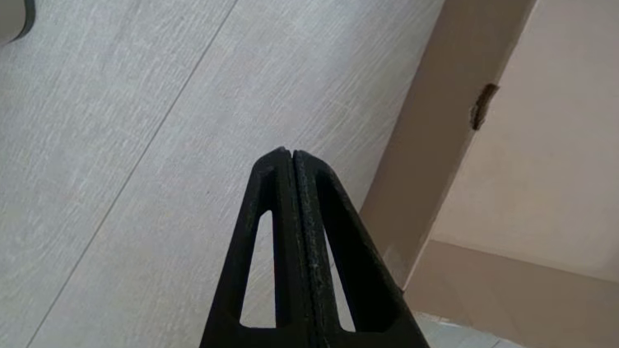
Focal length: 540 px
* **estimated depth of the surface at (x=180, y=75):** 43.5 cm
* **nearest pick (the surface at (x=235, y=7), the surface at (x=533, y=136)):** the surface at (x=235, y=7)
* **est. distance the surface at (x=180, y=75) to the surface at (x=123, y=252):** 17.9 cm
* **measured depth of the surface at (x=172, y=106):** 44.4 cm
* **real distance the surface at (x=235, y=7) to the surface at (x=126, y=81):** 10.8 cm
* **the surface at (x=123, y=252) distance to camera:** 48.8 cm
